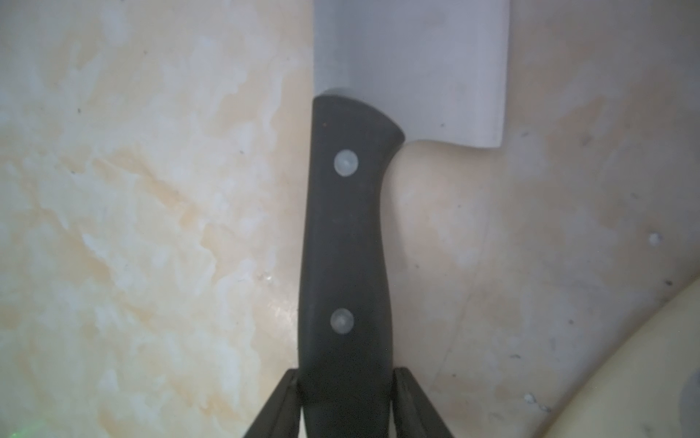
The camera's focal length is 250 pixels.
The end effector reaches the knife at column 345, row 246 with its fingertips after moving 0 cm left, 5 cm up and 1 cm forward.
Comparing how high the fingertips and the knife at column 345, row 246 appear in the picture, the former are lower.
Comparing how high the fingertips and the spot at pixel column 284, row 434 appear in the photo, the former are higher.
